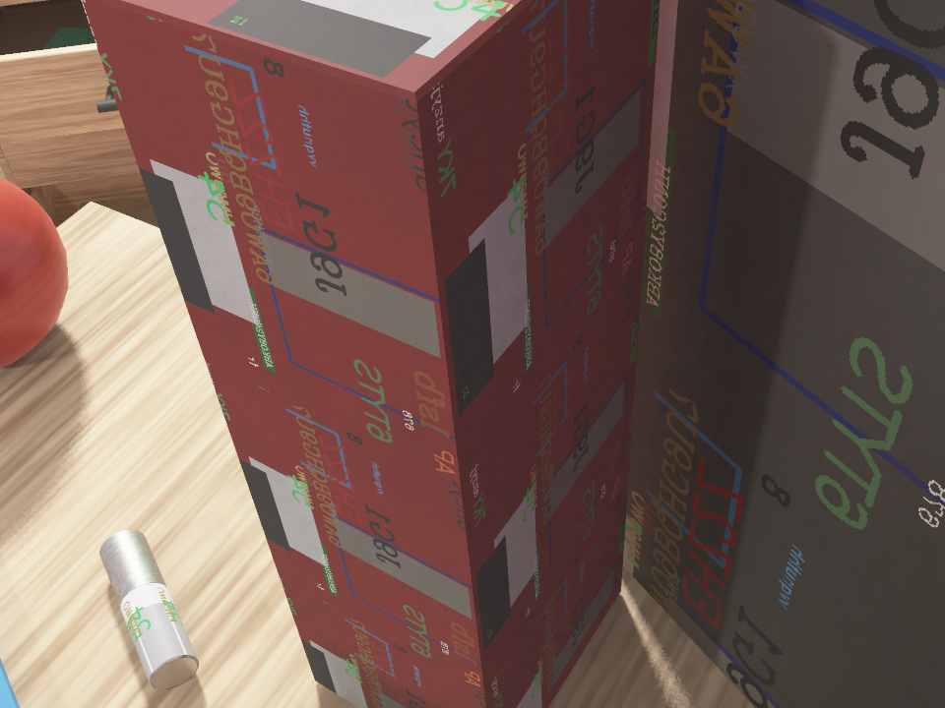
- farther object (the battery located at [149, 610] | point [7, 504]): Point [7, 504].
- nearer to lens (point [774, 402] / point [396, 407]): Point [396, 407].
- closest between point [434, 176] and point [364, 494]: Point [434, 176].
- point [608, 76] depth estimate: 18.2 cm.
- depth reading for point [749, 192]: 20.1 cm.
